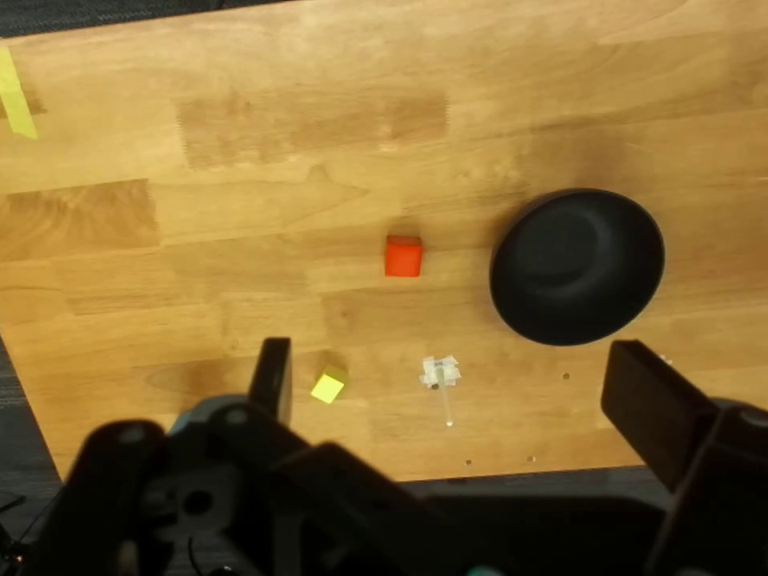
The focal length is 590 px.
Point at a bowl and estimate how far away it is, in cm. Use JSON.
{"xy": [578, 268], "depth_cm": 65.0}
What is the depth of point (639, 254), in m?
0.60
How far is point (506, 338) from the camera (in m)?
0.70
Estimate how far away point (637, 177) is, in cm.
60.6
